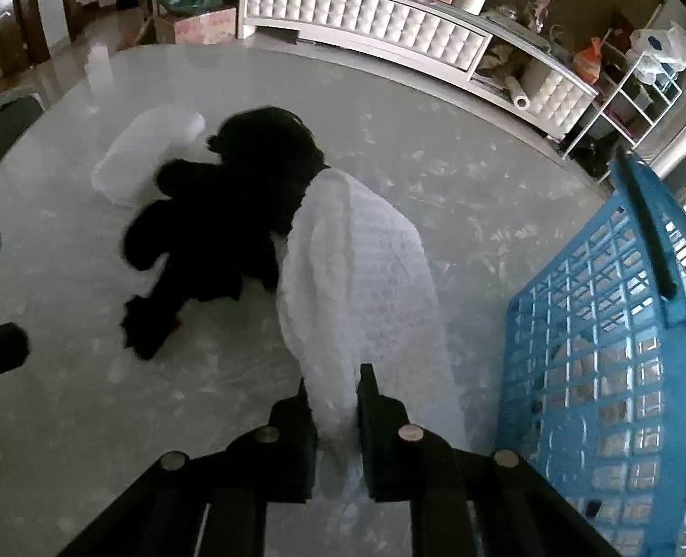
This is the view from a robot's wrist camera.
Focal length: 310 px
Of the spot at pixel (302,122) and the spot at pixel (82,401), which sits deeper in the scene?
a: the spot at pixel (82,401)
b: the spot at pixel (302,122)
b
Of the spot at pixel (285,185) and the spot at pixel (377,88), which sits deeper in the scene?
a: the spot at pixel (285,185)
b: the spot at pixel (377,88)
b
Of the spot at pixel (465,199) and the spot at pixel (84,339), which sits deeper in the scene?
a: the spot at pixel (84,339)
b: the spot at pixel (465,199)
b
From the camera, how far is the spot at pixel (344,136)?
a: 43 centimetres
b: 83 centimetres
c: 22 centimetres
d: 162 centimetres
c
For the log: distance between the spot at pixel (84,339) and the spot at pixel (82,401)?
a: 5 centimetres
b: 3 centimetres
b
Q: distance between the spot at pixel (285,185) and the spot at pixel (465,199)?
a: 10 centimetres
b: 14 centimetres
b
